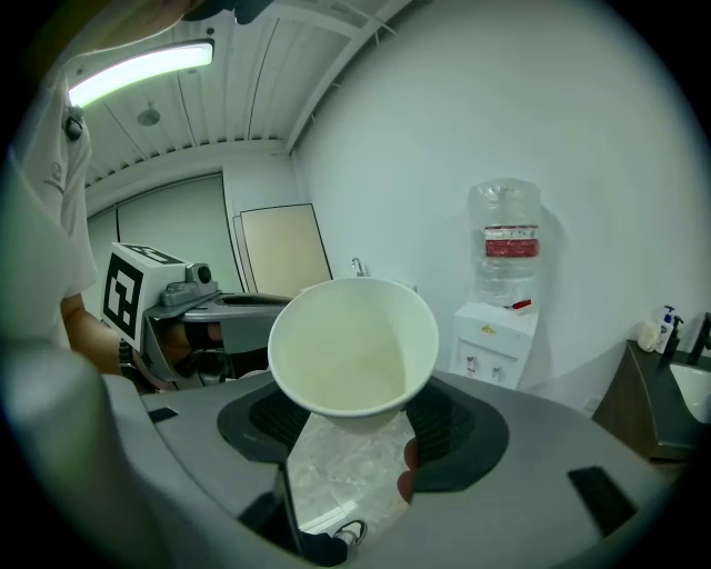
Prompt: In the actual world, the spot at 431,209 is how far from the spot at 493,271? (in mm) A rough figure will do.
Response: 527mm

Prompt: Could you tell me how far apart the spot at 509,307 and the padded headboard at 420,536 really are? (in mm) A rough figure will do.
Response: There isn't a padded headboard in this view.

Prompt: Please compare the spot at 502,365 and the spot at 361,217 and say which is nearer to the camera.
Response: The spot at 502,365

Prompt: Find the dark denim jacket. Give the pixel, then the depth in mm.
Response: I don't see any dark denim jacket in this image.

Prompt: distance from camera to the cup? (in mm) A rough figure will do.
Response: 97mm

